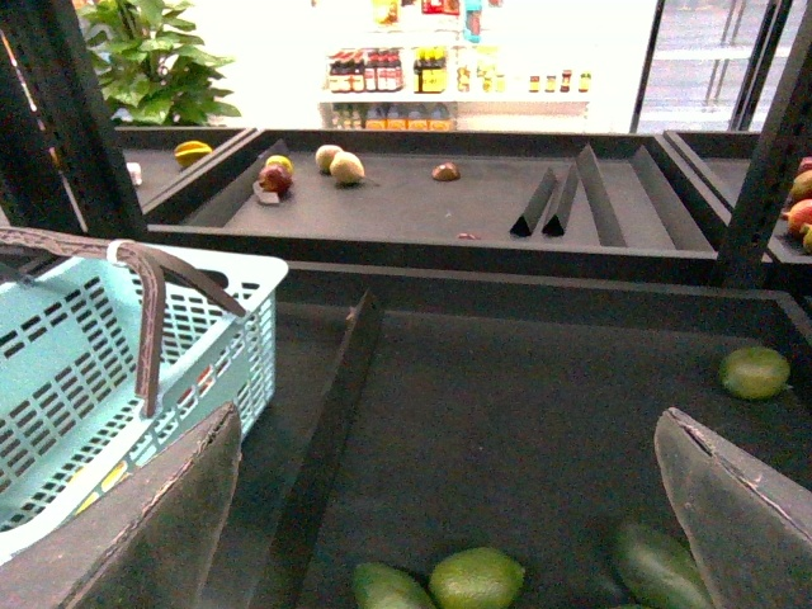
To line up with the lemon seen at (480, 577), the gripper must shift right.
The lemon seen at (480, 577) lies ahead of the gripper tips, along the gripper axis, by 18.4 centimetres.
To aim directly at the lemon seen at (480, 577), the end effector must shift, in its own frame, down.
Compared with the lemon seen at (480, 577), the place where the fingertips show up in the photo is higher.
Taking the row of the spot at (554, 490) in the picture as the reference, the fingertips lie above it.
